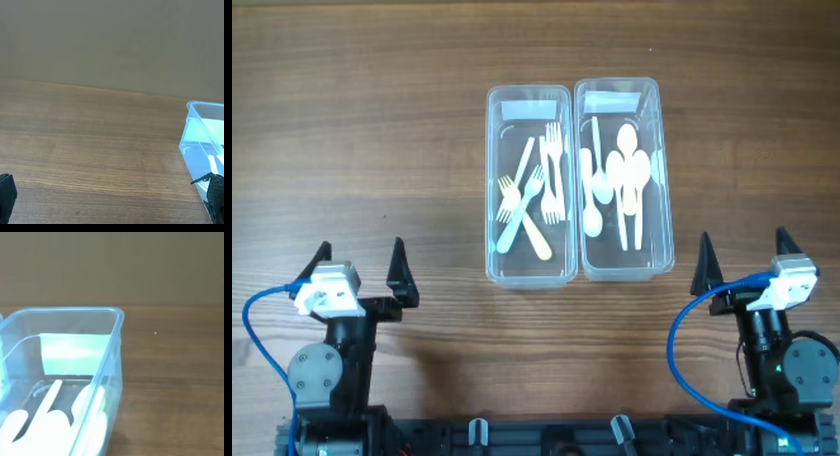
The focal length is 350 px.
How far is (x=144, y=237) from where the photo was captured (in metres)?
0.573

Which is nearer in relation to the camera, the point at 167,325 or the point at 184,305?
the point at 167,325

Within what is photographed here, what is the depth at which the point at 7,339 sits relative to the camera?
409 mm

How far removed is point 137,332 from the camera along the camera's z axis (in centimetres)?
53.9

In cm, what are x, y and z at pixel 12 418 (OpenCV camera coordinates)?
(-10.2, 7.7, 38.9)

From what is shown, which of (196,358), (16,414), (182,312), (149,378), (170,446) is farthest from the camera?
(182,312)

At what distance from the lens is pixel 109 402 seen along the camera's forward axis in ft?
1.207

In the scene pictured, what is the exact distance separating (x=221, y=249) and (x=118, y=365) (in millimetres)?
301

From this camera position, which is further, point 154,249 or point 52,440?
point 154,249

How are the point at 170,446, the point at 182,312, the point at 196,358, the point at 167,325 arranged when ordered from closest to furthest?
1. the point at 170,446
2. the point at 196,358
3. the point at 167,325
4. the point at 182,312

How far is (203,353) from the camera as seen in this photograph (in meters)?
0.469

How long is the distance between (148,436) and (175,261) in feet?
1.107

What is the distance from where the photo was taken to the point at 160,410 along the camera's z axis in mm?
379

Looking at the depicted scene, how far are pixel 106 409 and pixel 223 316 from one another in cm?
29.8

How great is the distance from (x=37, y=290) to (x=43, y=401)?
1.034 ft

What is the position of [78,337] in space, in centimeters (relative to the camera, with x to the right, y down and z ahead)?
(-3.8, -0.9, 41.7)

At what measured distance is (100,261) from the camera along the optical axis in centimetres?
61.2

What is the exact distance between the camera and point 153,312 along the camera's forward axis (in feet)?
1.969

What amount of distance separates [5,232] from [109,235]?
7.22 inches

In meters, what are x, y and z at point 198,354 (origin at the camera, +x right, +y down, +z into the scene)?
(0.120, 0.014, 0.468)

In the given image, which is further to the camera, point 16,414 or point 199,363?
point 199,363

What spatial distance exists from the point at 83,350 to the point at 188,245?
274 millimetres

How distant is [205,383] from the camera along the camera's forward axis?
1.345ft
